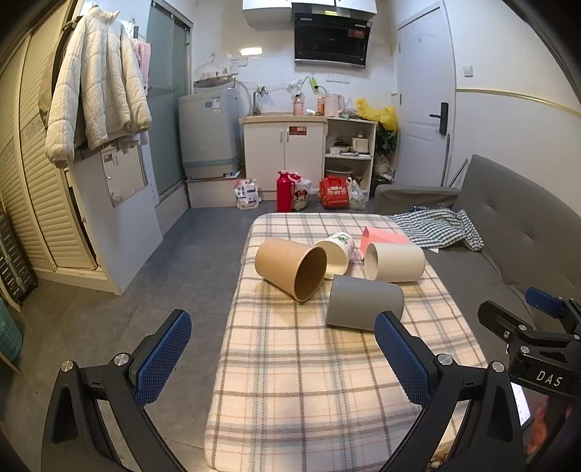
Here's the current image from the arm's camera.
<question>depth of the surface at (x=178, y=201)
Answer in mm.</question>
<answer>1799</answer>
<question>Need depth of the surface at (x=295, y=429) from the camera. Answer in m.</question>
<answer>0.180</answer>
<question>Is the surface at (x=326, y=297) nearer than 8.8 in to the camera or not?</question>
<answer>Nope.</answer>
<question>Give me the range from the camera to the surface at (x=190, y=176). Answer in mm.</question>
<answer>1857</answer>
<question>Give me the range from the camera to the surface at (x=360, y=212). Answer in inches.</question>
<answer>73.5</answer>
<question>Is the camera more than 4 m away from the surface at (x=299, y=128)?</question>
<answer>Nope.</answer>
